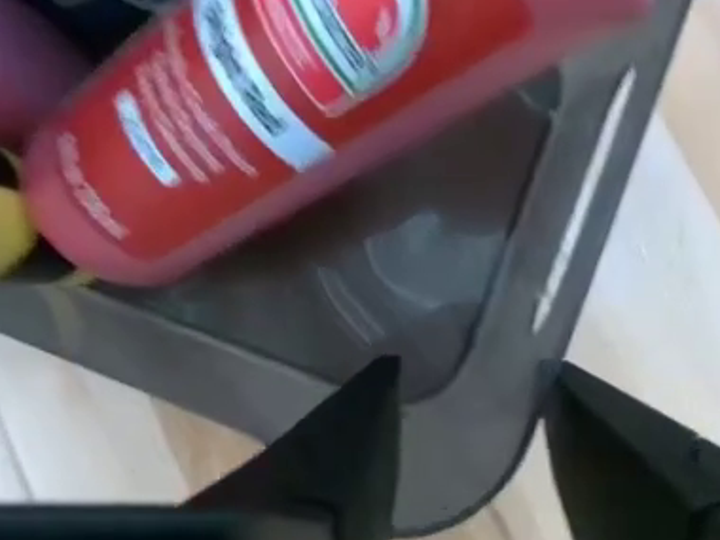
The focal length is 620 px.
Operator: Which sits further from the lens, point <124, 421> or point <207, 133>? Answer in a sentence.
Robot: The more distant is point <124, 421>.
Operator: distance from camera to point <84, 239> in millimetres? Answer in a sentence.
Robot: It's roughly 125 millimeters from the lens.
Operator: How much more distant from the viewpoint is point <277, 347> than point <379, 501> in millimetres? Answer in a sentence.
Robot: I'd say 95 millimeters.
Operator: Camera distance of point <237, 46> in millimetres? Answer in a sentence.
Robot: I'd say 95 millimeters.
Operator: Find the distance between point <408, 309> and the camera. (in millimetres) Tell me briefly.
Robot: Estimated at 169 millimeters.
